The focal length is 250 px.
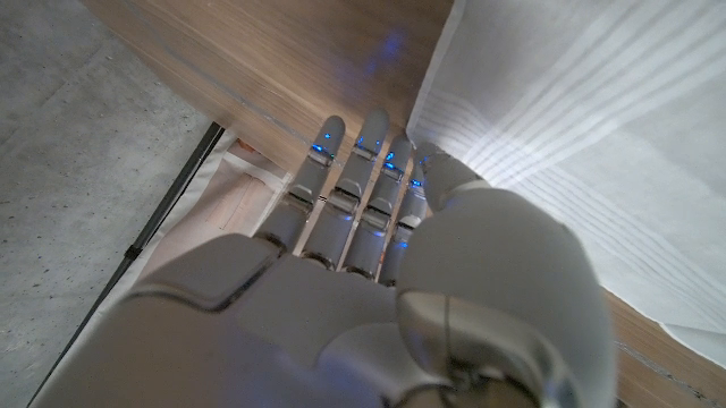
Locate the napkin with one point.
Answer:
[590, 125]

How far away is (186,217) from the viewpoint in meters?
0.587
